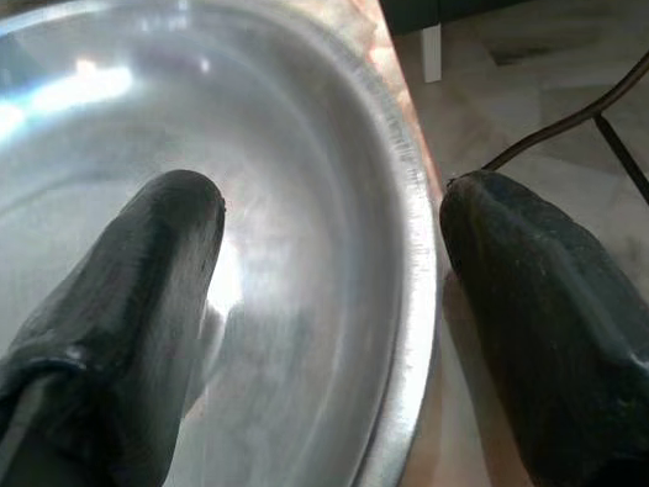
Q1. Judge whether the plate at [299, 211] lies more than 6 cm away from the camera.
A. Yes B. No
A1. A

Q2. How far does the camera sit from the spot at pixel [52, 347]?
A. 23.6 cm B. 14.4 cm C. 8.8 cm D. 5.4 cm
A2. D

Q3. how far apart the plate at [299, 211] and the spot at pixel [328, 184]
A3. 1.1 cm

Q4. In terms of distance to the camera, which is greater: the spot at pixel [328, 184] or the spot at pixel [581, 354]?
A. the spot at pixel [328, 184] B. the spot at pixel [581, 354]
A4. A

